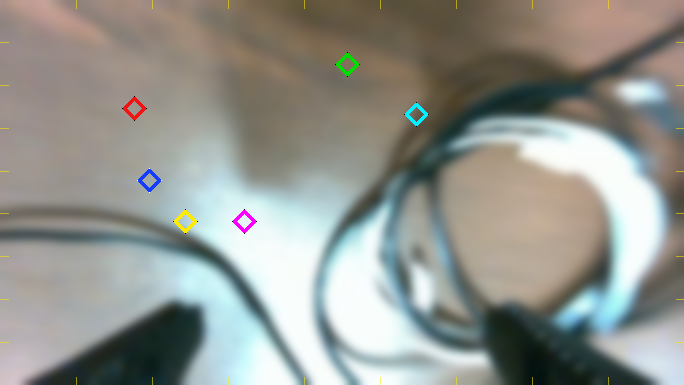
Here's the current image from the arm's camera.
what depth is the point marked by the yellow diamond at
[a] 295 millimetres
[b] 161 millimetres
b
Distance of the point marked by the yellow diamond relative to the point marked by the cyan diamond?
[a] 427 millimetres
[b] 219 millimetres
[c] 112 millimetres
c
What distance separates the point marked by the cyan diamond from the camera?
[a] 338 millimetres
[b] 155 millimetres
b
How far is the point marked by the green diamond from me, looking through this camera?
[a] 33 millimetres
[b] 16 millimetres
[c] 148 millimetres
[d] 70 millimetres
c
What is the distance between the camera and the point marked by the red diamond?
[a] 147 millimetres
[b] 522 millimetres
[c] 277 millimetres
a
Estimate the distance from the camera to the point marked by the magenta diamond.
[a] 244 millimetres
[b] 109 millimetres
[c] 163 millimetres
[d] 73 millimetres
c
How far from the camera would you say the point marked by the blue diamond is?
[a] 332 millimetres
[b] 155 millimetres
b
